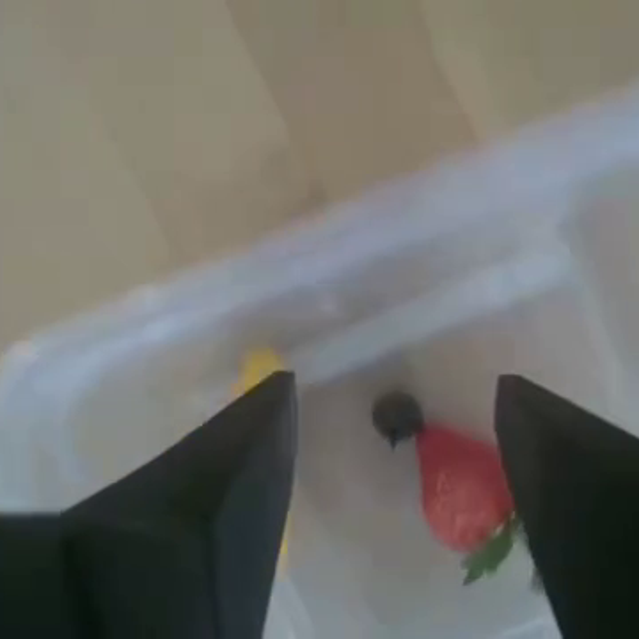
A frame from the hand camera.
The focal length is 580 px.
Which sideways direction should the gripper take to line up with the red strawberry @ [460, 489]? Right
For the gripper to back away from the small dark ball, is the correct image-space direction up or down? Up
To move the small dark ball @ [396, 418] onto the spot where the red strawberry @ [460, 489] is, which way and how far in camera left/right, up/down and forward/back? Roughly is fine. Right: 2 cm; down: 2 cm; back: 1 cm
